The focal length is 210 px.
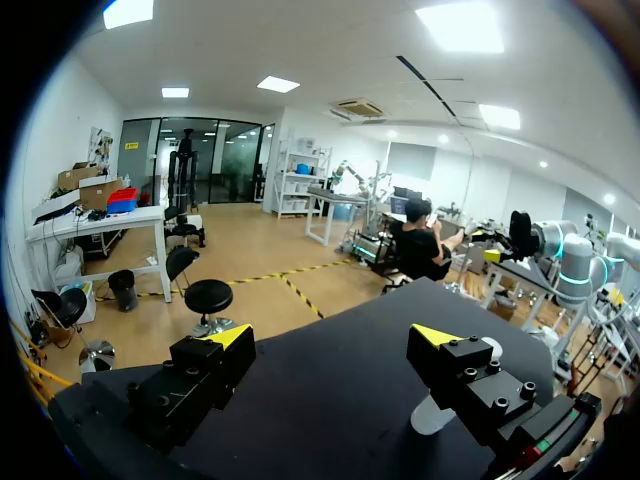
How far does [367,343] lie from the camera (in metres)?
0.46

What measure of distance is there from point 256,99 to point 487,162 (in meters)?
4.67

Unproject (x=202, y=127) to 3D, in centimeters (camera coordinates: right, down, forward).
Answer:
(-296.0, -283.8, 379.8)

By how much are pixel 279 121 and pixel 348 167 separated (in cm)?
241.8

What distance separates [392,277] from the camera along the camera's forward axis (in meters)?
2.62

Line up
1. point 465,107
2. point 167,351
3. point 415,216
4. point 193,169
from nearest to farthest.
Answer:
point 167,351, point 415,216, point 465,107, point 193,169

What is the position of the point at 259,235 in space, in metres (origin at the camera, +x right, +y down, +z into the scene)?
(-1.089, -0.185, 3.288)

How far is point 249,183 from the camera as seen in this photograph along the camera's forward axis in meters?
5.09

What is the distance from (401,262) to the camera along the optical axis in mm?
1771

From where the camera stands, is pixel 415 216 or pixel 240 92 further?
pixel 240 92

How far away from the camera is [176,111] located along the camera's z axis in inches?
125.45

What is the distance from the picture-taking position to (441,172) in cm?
391.5

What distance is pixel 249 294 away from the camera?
1798 millimetres

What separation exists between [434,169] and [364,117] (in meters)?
1.90

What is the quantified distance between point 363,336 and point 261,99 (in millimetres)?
4497

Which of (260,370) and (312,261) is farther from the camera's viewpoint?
(312,261)

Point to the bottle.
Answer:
(432, 418)

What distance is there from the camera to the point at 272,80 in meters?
2.40
